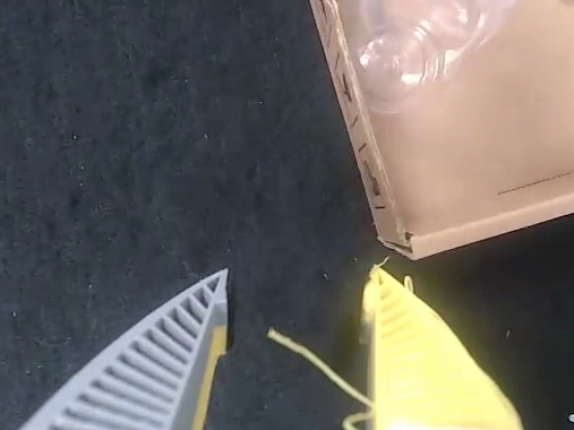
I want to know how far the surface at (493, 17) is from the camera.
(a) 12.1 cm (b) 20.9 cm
b
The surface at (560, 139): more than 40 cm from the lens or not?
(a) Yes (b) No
b
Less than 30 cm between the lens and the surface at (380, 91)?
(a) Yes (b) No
a
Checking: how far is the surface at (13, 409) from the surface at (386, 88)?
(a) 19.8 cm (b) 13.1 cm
a
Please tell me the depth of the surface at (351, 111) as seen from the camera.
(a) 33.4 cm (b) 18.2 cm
b
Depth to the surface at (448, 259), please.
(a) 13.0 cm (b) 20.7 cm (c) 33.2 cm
b
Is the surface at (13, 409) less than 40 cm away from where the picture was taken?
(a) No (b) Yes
b
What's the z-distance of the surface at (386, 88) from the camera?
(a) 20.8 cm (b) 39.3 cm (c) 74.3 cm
a
